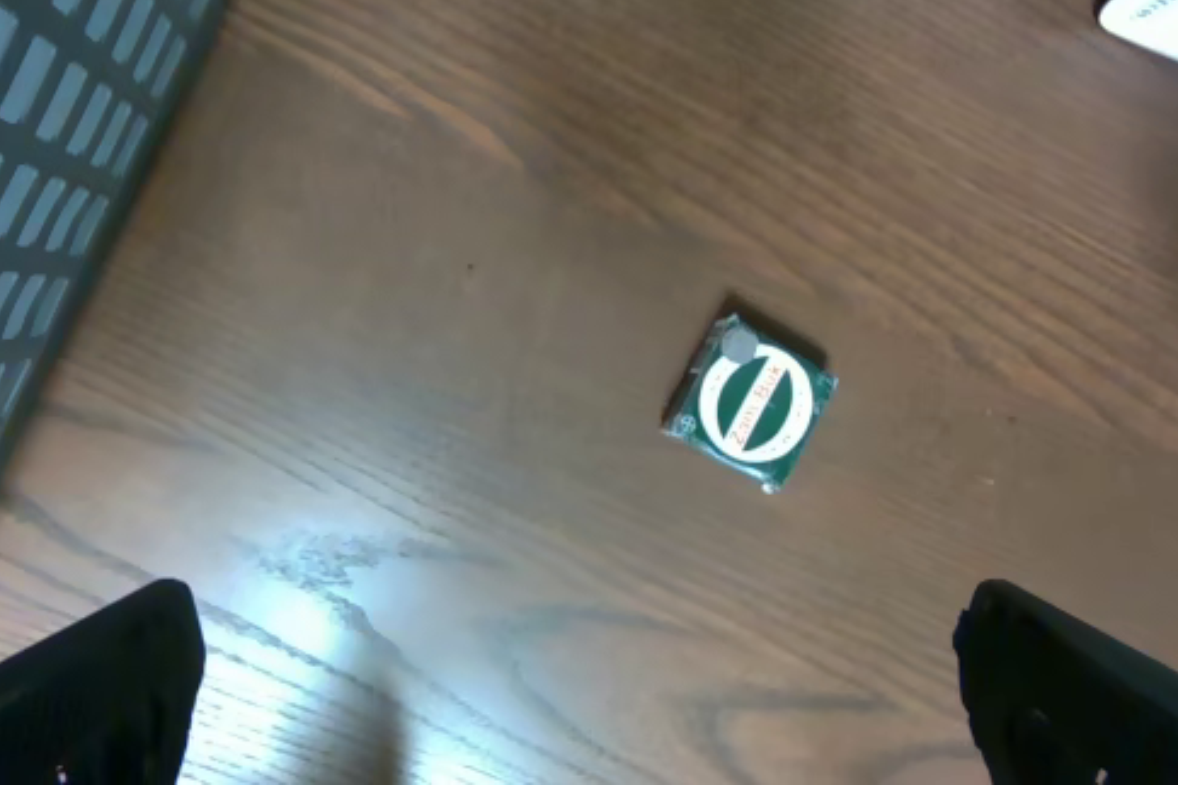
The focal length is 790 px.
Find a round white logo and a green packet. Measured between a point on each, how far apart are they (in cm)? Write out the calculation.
Round white logo: pixel (730, 437), depth: about 37.6 cm
Green packet: pixel (752, 396), depth: about 37.7 cm
Difference in the image plane: about 2.2 cm
Depth difference = 37.7 - 37.6 = 0.1 cm
Distance = sqrt(difference in the image plane^2 + depth difference^2) = sqrt(2.2^2 + 0.1^2) = 2.2 cm
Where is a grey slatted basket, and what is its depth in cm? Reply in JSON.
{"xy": [3, 32], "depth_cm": 21.0}
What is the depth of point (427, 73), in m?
0.385
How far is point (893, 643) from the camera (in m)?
0.410
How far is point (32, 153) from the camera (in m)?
0.252
